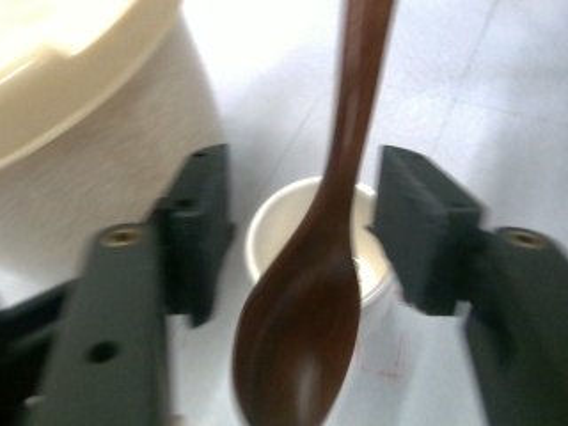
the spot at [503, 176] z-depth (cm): 23.6
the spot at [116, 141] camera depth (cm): 15.5
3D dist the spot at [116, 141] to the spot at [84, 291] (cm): 10.6
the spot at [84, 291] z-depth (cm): 6.4
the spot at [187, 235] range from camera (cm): 8.3
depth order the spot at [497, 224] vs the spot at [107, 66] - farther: spot at [497, 224]
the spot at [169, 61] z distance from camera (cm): 16.8
